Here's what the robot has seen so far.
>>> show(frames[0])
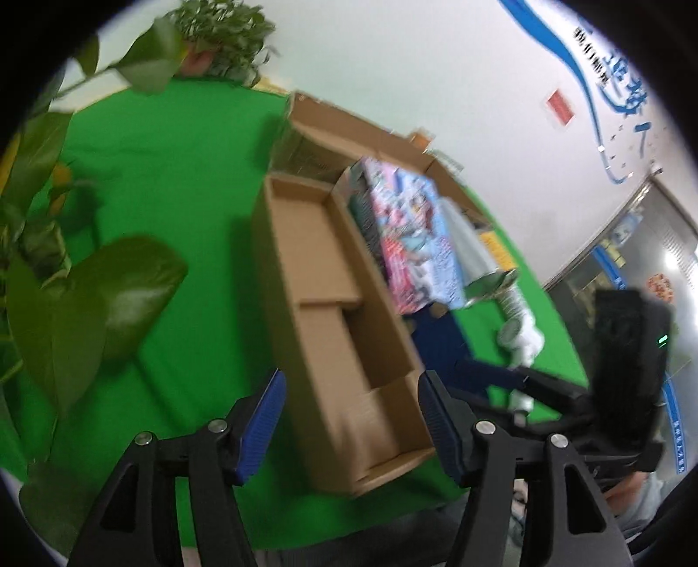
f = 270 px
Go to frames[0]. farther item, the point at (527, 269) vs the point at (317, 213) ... point at (527, 269)
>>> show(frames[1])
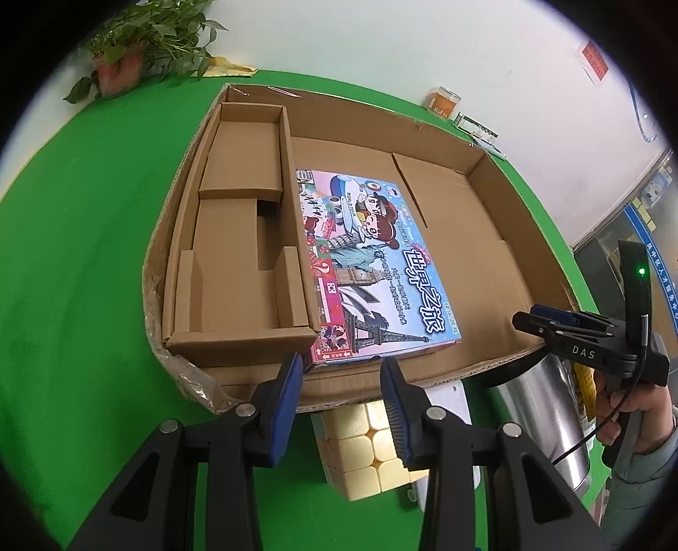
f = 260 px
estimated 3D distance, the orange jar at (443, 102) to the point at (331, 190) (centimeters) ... 73.5
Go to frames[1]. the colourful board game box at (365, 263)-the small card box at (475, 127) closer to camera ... colourful board game box
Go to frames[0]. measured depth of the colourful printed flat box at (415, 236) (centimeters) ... 26.6
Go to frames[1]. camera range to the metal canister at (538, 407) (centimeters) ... 15.6
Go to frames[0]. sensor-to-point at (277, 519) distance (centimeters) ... 11.9
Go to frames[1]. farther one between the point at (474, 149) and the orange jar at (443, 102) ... orange jar at (443, 102)
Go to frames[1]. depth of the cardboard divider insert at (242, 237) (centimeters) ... 17.6
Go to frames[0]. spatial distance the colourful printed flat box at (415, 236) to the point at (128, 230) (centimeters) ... 29.2
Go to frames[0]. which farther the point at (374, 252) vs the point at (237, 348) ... point at (374, 252)
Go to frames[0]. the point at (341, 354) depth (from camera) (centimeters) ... 18.3
